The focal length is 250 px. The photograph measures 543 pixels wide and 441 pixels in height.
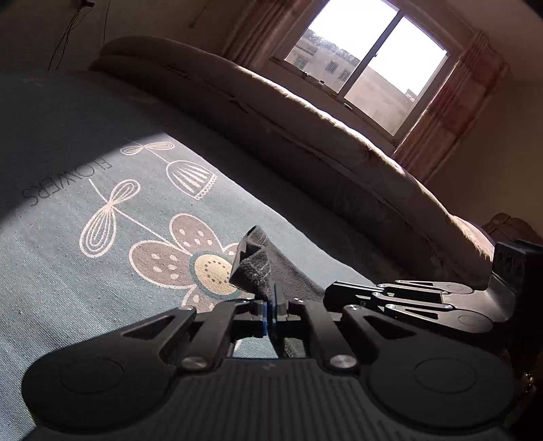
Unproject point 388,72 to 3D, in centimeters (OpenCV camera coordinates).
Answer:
(111.5, -145.8, 192.9)

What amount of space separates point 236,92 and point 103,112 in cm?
39.0

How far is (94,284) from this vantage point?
0.164 metres

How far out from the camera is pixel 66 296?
5.47 inches

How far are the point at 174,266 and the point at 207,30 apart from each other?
2262 millimetres

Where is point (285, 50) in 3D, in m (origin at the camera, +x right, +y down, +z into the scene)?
(0.119, -1.646, 1.987)

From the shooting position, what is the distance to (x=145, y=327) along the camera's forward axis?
0.074m

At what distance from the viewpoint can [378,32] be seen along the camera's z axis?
1.769 metres

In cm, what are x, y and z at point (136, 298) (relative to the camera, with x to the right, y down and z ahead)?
(-11.2, 6.1, 18.2)

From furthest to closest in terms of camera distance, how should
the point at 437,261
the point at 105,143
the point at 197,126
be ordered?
1. the point at 437,261
2. the point at 197,126
3. the point at 105,143

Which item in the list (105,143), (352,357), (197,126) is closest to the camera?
(352,357)

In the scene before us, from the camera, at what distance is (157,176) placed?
0.328 metres

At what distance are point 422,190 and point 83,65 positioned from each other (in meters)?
1.591

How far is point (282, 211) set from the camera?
473 millimetres

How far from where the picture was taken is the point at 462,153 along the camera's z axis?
1.780m

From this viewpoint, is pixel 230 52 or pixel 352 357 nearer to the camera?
pixel 352 357

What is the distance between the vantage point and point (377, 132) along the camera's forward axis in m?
2.080

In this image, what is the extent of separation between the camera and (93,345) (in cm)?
5.6

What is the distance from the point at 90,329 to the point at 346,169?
2.152ft

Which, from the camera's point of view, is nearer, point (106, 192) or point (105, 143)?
point (106, 192)

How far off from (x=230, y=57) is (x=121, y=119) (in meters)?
1.962

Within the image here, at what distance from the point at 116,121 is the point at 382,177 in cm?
65.2

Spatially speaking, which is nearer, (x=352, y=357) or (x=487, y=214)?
(x=352, y=357)
